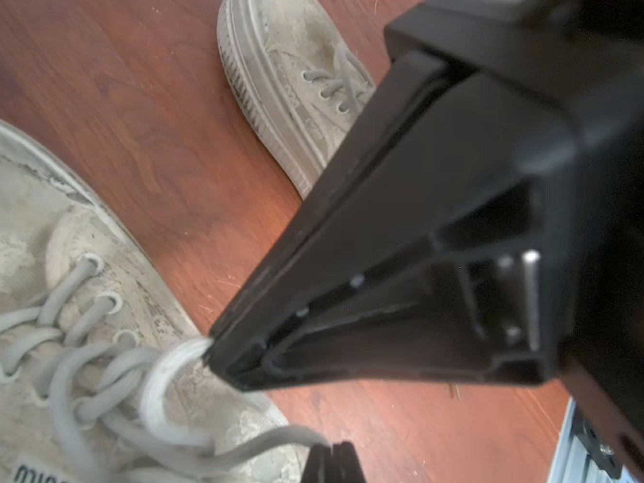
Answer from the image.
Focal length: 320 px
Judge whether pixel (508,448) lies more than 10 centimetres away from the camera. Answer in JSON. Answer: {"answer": true}
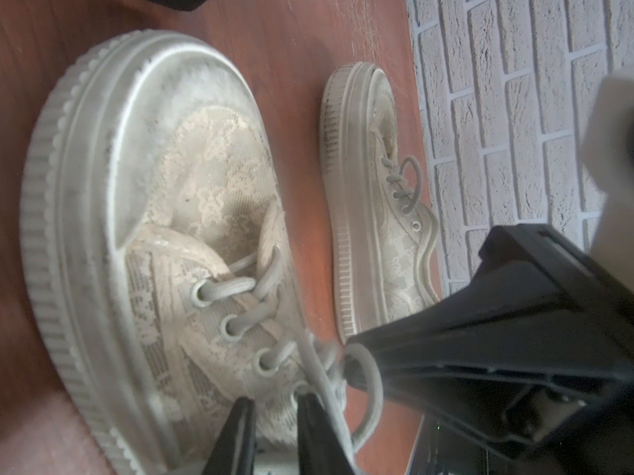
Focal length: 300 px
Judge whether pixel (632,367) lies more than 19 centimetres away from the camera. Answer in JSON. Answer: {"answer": false}
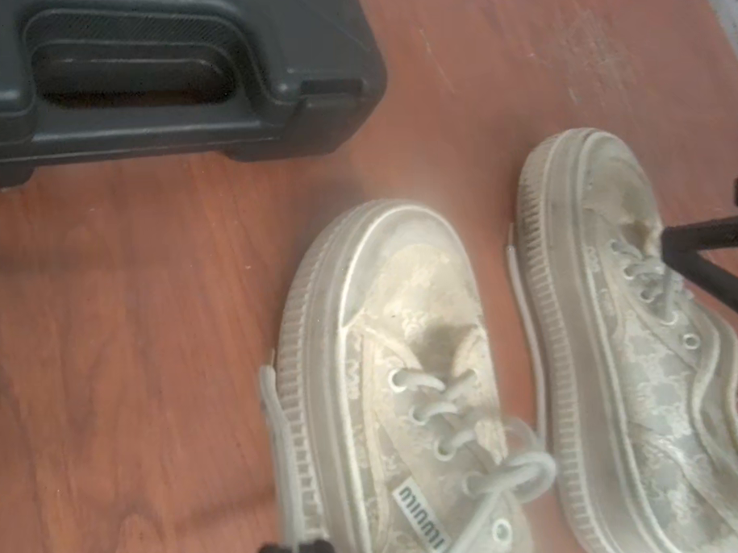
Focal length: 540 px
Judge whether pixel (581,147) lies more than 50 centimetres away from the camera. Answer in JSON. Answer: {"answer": false}
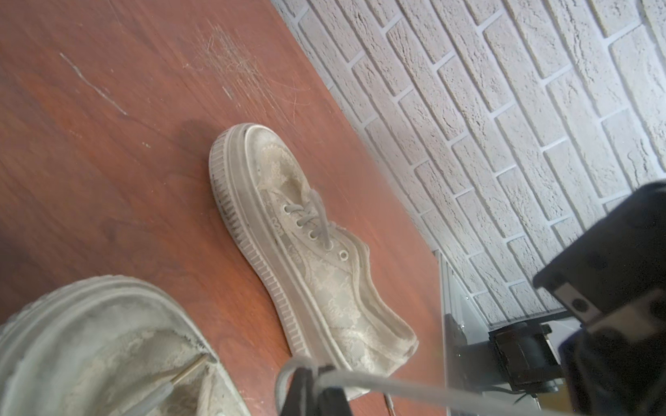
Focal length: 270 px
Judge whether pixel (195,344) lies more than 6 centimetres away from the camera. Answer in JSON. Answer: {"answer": true}
